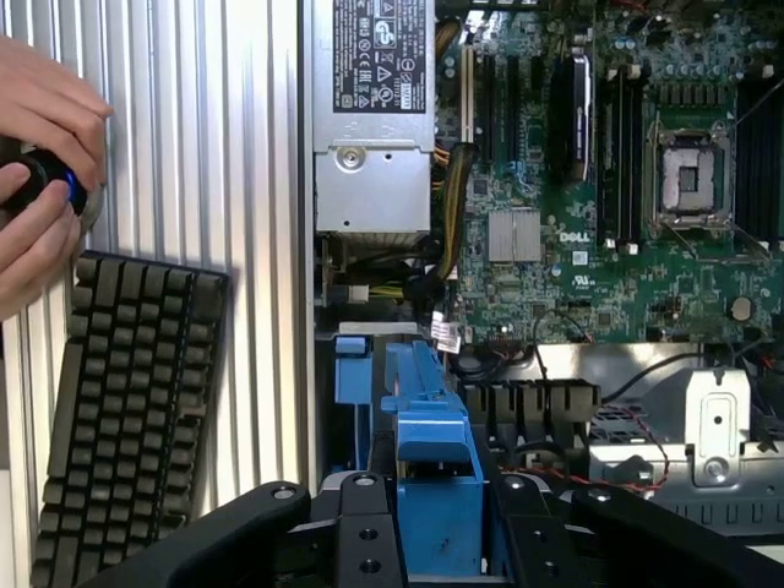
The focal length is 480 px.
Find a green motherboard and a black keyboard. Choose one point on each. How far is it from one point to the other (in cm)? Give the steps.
Green motherboard: pixel (614, 221), depth ~ 39.7 cm
Black keyboard: pixel (116, 417), depth ~ 40.5 cm
Difference in the image plane ~ 44.8 cm
Depth difference = 40.5 - 39.7 = 0.8 cm
Total distance = sqrt(difference in the image plane**2 + depth difference**2) = sqrt(44.8**2 + 0.8**2) = 44.8 cm
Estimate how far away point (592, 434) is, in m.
0.37
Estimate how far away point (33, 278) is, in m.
0.37
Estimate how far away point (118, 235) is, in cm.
42.8
